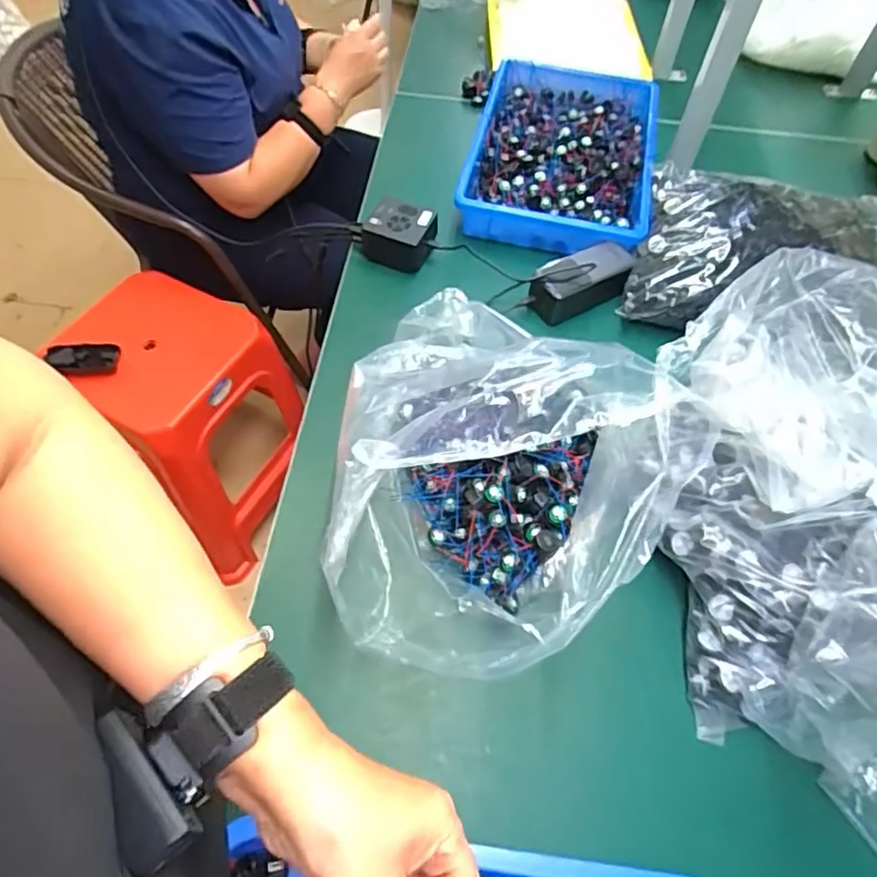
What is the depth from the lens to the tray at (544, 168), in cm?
89.9
